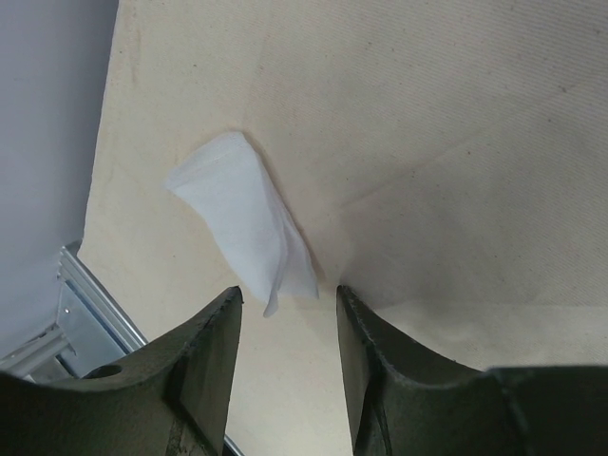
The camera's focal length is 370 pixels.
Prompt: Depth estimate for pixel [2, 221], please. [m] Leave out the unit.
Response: 0.249

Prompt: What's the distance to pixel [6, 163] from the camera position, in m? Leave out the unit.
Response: 0.205

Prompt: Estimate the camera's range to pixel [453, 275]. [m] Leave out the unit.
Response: 0.119

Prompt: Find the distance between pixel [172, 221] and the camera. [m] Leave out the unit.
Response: 0.207

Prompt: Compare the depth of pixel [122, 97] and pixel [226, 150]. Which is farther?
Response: pixel [122, 97]

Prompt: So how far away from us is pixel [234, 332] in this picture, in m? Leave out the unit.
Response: 0.126

